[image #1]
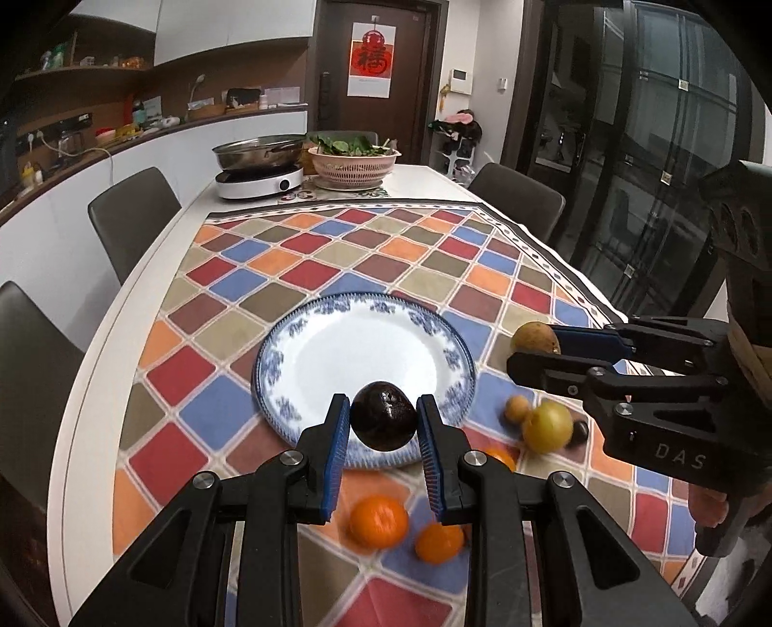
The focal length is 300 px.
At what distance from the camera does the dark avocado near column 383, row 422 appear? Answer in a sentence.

I'd estimate 11.2 cm.

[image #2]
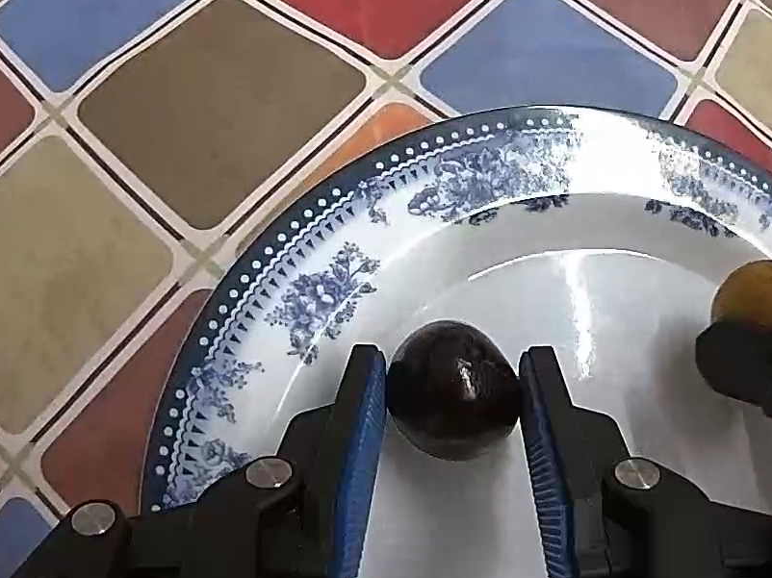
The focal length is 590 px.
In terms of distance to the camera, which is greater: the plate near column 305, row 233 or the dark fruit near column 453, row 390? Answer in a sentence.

The plate is the more distant one.

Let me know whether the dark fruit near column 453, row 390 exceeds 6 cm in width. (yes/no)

No.

